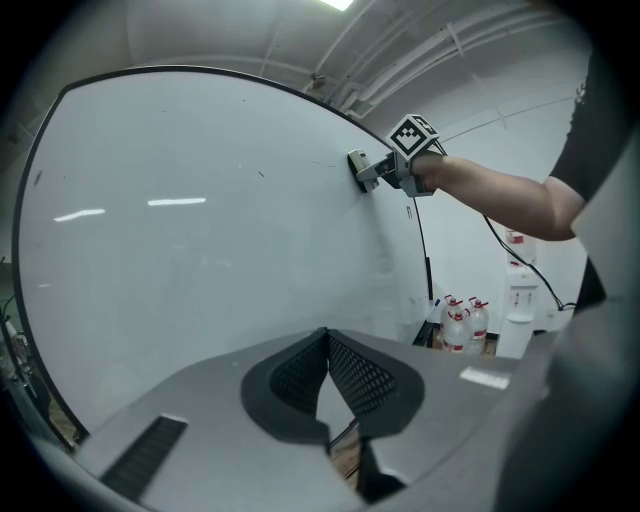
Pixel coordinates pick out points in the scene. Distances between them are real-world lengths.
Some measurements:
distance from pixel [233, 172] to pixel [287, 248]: 14.0 cm.
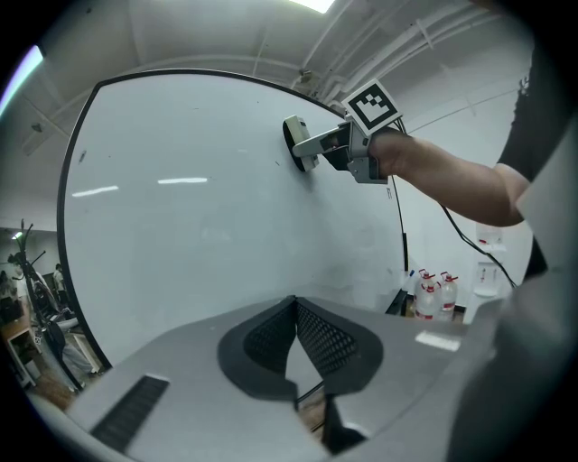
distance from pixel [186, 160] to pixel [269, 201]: 15.9 cm.
